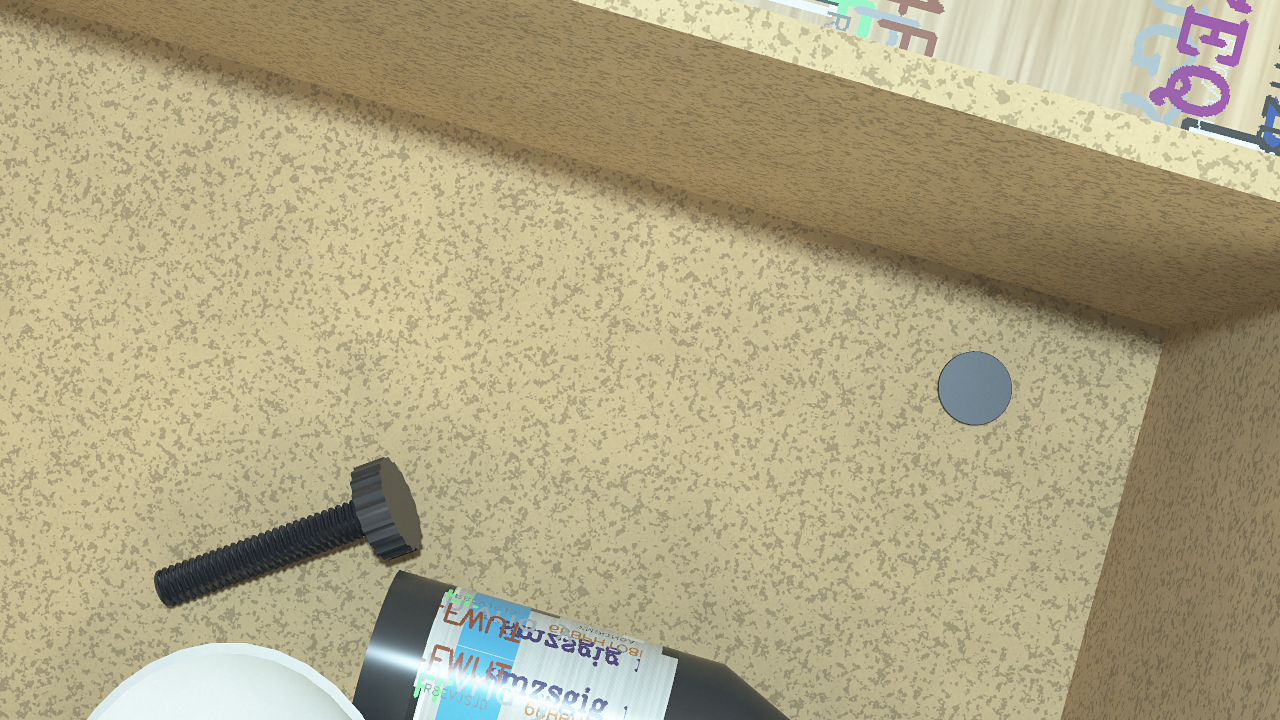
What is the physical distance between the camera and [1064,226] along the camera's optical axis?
502 mm

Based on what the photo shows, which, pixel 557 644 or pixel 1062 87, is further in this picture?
pixel 1062 87

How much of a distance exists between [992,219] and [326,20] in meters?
0.17

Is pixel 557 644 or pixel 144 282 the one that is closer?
pixel 557 644

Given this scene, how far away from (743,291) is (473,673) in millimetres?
143

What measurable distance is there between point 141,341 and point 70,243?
0.120ft

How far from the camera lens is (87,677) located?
0.62 m

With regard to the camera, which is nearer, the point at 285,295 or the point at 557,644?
the point at 557,644

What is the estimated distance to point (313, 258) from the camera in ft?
2.05

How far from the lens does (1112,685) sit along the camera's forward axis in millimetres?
568

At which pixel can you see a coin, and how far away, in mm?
(974, 388), 620 mm

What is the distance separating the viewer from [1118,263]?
1.748 ft

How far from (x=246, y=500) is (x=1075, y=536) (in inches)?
9.75

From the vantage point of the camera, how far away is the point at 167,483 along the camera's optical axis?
62.1 cm

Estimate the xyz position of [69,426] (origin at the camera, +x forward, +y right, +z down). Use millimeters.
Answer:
(622, -171, 20)

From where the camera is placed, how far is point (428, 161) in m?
0.63

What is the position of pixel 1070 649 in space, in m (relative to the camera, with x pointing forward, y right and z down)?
(0.618, 0.128, 0.086)

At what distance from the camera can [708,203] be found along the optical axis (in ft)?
2.05
